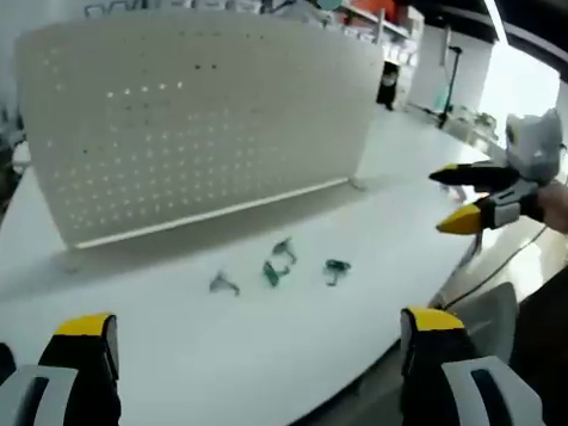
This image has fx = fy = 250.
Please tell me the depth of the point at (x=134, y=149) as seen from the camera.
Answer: roughly 0.322 meters
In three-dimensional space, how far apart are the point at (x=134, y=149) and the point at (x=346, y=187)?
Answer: roughly 0.512 meters
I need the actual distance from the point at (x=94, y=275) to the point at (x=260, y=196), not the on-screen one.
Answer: roughly 0.362 meters
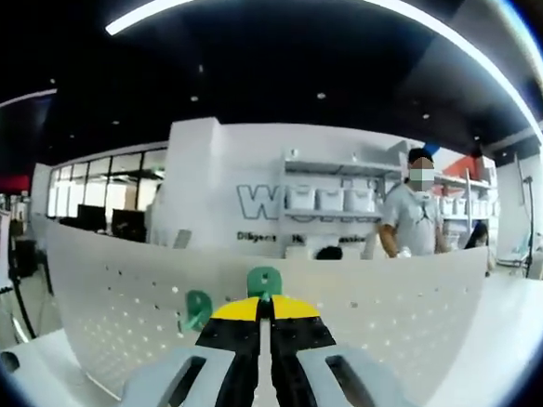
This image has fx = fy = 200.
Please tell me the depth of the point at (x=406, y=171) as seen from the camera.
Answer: roughly 1.990 meters
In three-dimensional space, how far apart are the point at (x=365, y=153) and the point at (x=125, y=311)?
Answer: roughly 3.045 meters
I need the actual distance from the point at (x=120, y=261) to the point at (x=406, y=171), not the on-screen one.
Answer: roughly 2.627 meters
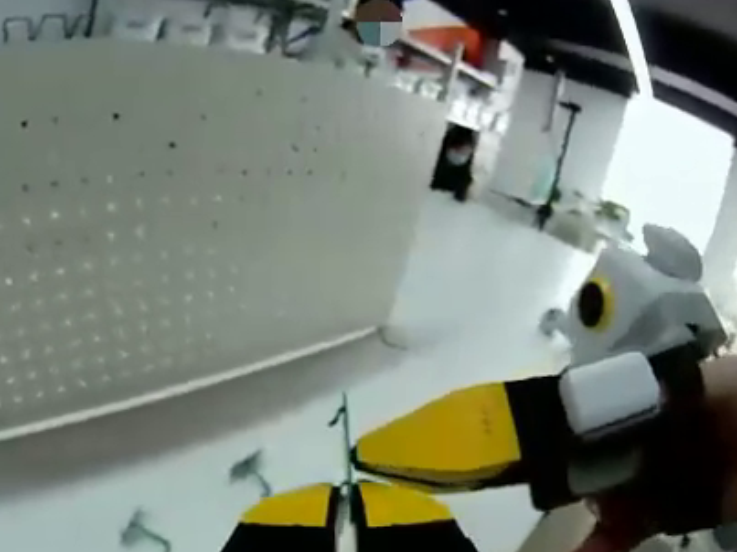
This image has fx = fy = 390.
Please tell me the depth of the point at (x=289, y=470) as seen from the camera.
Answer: roughly 0.352 meters
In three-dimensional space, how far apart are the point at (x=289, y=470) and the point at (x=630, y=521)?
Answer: roughly 0.327 meters
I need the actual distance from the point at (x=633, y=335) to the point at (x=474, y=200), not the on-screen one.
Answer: roughly 2.078 meters
